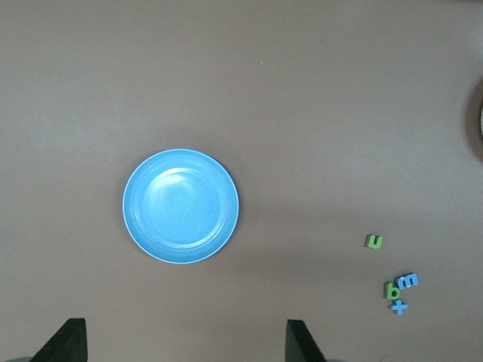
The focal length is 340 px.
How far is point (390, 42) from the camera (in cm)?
57.7
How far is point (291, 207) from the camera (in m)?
0.610
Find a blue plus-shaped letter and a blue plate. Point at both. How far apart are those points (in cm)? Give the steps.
Blue plus-shaped letter: at (399, 305), depth: about 63.3 cm
Blue plate: at (180, 197), depth: about 59.8 cm
Offset across the image: about 45.8 cm
Depth offset = 63.3 - 59.8 = 3.5 cm
Total distance = sqrt(offset across the image^2 + depth offset^2) = sqrt(45.8^2 + 3.5^2) = 45.9 cm
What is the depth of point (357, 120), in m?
0.593
